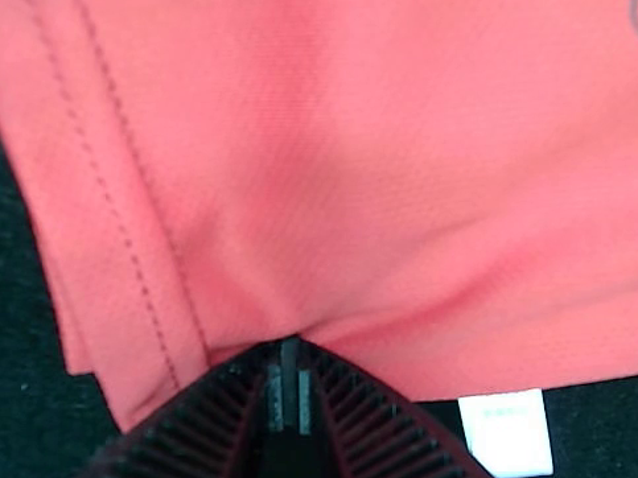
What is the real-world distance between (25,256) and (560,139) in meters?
0.101

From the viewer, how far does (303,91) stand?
0.339ft

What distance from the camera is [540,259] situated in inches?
4.56

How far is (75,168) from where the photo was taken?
103 mm

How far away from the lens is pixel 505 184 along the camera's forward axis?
110mm

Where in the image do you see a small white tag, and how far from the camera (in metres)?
(509,433), 0.128 metres

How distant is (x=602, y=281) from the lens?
118mm

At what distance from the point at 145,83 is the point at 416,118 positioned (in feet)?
0.152

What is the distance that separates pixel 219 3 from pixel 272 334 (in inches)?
2.41

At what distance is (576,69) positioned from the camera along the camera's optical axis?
0.105 meters

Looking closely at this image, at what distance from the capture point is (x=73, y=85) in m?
0.101

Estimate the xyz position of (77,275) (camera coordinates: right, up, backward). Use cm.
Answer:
(-4.2, -0.6, -10.7)

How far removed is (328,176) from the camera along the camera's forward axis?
4.24 inches

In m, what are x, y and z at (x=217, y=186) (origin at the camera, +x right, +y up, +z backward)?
(-0.018, 0.009, -0.108)

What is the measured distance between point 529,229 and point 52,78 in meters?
0.088
